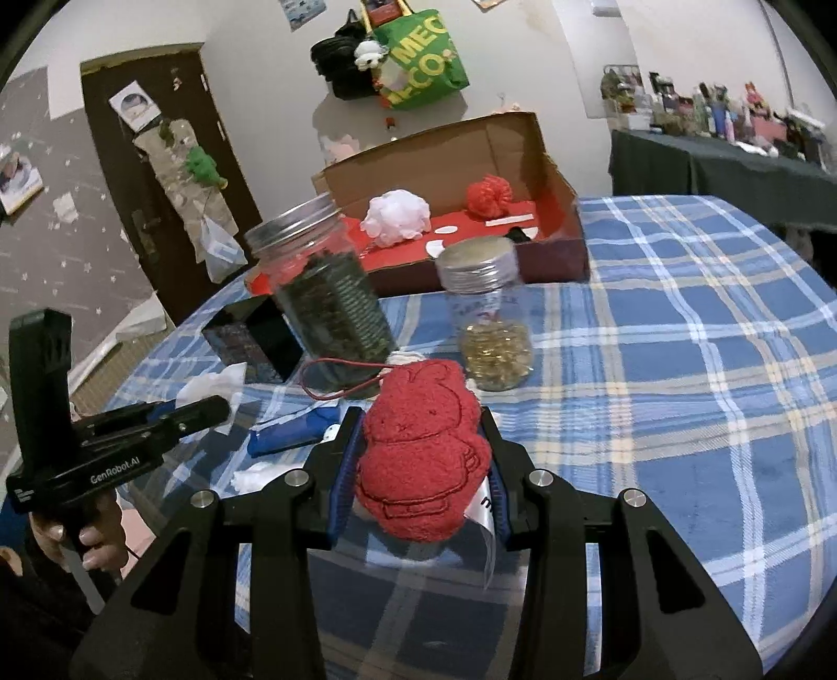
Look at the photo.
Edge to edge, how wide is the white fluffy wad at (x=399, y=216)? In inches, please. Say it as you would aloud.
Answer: four inches
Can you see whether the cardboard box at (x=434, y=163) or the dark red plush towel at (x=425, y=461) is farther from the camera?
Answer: the cardboard box
